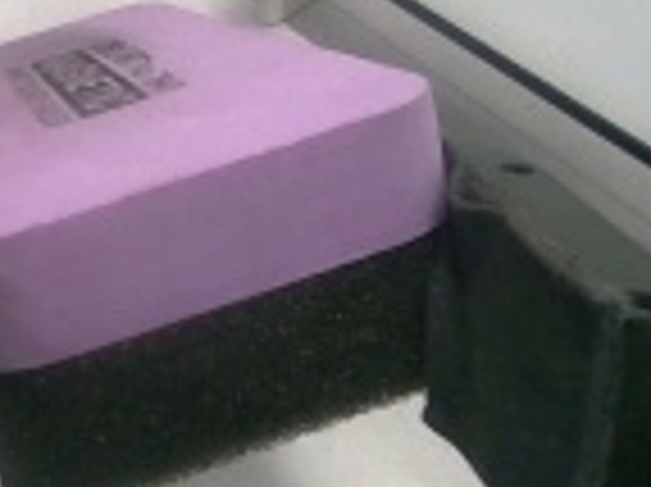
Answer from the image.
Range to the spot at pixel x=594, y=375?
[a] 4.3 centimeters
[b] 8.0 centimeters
[b]
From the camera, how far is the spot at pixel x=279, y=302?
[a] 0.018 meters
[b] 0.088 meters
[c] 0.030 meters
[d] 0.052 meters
[b]
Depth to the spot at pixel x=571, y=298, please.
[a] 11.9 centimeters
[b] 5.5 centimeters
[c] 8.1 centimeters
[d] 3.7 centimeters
[c]
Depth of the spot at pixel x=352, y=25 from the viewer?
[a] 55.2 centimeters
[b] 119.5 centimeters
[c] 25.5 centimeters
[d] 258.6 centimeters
[c]
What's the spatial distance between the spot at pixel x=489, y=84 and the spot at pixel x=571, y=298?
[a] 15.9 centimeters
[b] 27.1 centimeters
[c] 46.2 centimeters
[a]
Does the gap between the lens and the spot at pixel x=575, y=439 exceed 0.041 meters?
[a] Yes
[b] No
[a]
